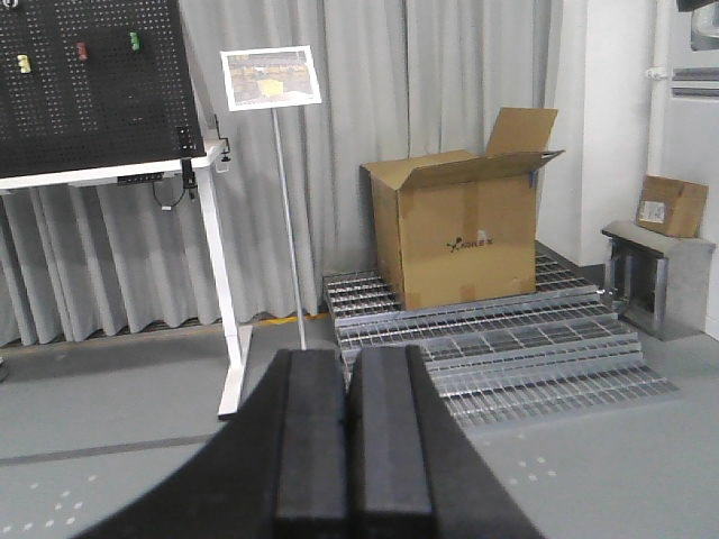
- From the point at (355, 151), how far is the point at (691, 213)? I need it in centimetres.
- 134.0 cm
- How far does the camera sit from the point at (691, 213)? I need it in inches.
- 81.3 in
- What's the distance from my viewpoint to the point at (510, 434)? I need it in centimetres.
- 165.0 cm
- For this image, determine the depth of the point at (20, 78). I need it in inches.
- 61.5 in
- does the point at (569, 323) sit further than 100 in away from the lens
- No
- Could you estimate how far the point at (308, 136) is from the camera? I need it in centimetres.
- 239.9 cm
